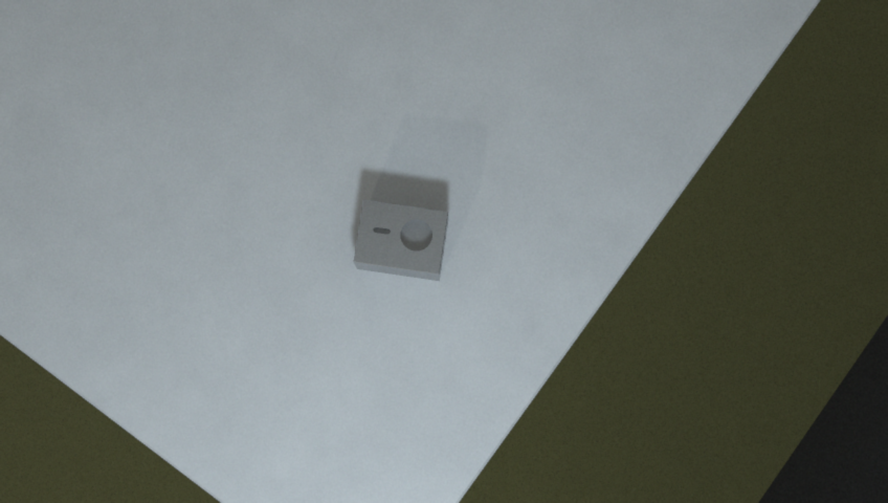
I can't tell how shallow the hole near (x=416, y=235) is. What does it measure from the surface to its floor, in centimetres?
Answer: 1.4
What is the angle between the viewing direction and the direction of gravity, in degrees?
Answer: 8
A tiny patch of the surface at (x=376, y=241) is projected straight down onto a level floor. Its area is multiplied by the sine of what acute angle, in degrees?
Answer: 90
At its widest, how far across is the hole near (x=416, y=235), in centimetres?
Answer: 2.5
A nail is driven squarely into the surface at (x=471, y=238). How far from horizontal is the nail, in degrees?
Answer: 90
